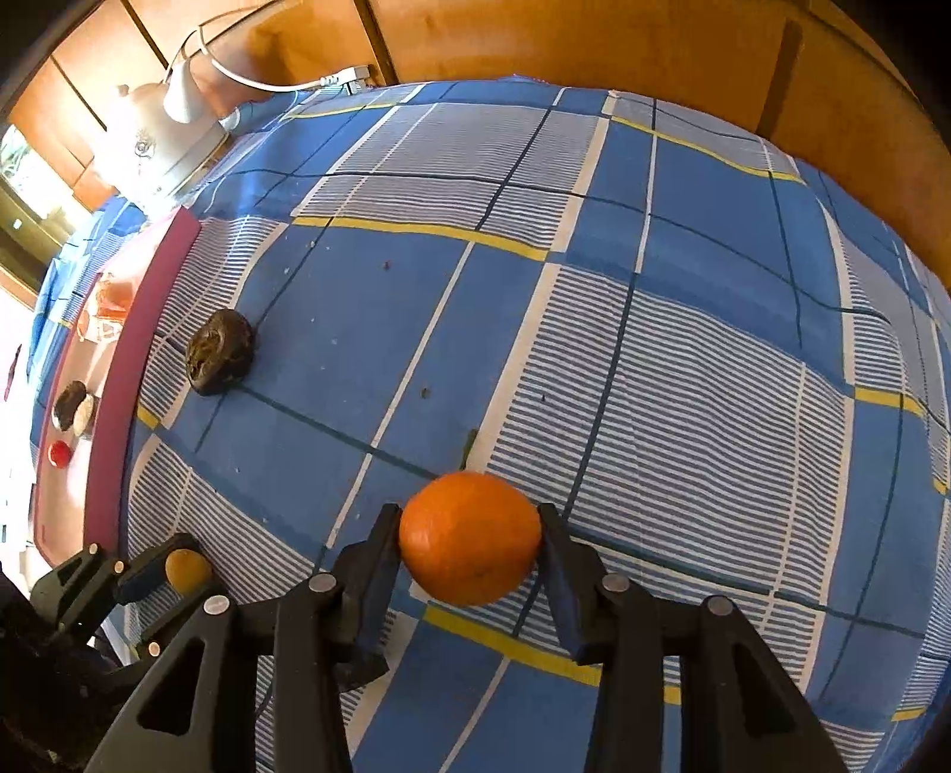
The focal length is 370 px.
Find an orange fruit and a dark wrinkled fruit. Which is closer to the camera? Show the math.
Orange fruit: pixel (470, 533), depth: about 9.2 cm
Dark wrinkled fruit: pixel (219, 355), depth: about 14.5 cm
Compare the depths: 9.2 < 14.5
Closer: orange fruit
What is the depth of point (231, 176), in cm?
22.6
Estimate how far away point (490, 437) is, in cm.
13.4
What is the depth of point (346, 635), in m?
0.06
